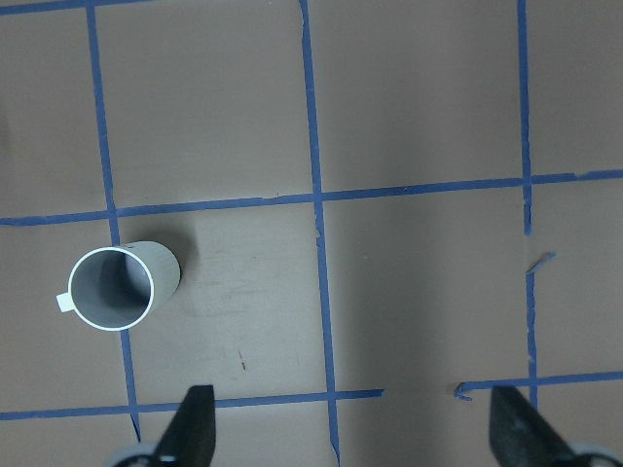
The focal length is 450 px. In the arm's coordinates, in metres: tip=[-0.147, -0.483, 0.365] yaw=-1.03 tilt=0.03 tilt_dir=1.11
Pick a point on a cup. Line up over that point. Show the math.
Cup: at (118, 282)
Where the gripper would land: (330, 259)
Gap right in the picture ≈ -0.248 m
Gap up in the picture ≈ -0.024 m
Picture right, in the arm's axes = (cos(yaw), sin(yaw)) = (cos(-1.03), sin(-1.03)) = (0.515, -0.857)
Picture up, in the arm's axes = (-sin(yaw), cos(yaw)) = (0.857, 0.515)
Move = gap right × picture right + gap up × picture up = -0.248 × (0.515, -0.857) + (-0.024) × (0.857, 0.515) = (-0.148, 0.200) m
Goal = tip + move = (-0.147, -0.483) + (-0.148, 0.200) = (-0.295, -0.283) m
Distance to move = √((-0.148)² + 0.200²) = 0.249 m
Lined up to begin with (within 0.02 m)? 0.249 ≥ 0.02, so no
